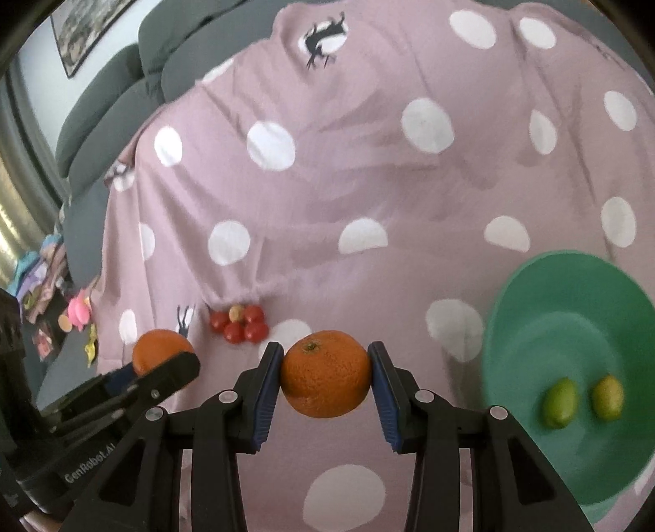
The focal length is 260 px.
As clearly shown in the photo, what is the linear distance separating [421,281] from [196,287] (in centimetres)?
30.2

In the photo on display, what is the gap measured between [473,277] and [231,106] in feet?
1.227

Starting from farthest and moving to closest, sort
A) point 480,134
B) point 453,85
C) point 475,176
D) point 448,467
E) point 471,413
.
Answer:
1. point 475,176
2. point 480,134
3. point 453,85
4. point 471,413
5. point 448,467

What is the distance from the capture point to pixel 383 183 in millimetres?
317

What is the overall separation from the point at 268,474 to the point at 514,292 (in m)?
0.266

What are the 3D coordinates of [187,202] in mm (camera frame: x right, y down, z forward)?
(-223, -104, 361)

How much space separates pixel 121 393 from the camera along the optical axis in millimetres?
82

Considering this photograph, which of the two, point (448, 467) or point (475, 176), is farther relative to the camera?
point (475, 176)

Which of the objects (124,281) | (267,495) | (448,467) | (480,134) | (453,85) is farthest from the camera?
(124,281)

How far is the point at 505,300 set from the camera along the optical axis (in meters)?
0.155

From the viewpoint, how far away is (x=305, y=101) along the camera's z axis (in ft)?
0.887

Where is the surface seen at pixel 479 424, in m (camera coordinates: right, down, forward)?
(0.050, 0.051, 0.061)

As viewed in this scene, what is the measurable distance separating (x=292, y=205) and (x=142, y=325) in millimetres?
357

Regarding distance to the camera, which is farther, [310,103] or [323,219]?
[323,219]

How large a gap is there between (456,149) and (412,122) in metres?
0.068

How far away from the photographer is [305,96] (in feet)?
0.878

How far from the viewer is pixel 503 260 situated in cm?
25.7

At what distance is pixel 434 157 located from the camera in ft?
0.940

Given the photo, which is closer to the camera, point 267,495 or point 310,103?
point 267,495

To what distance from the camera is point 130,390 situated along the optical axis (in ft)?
0.284

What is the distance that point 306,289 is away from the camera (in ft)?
1.056

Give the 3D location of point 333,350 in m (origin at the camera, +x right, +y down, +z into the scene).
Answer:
(0.002, 0.034, 0.100)

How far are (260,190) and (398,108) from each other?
216mm
